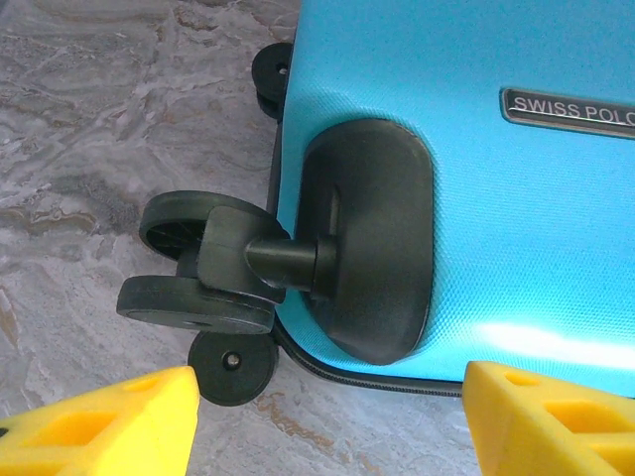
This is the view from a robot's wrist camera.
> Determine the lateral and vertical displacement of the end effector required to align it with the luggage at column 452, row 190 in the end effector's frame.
right 0.040 m, up 0.031 m
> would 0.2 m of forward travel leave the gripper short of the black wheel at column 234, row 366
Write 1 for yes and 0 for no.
0
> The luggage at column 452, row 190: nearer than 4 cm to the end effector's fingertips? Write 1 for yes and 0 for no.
0
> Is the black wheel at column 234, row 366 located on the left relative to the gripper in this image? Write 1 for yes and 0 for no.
1
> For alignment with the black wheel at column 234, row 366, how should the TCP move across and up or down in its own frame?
left 0.063 m, down 0.123 m
